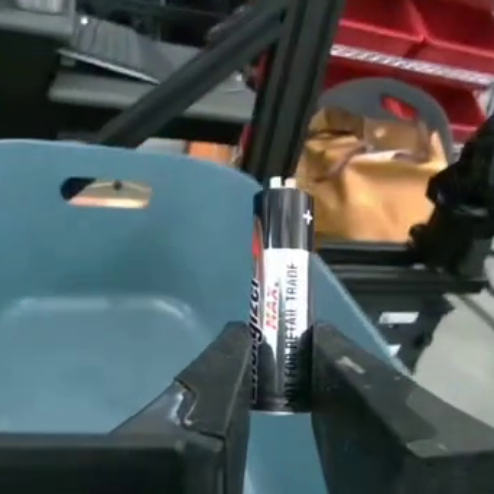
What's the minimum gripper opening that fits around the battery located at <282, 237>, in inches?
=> 0.5 inches
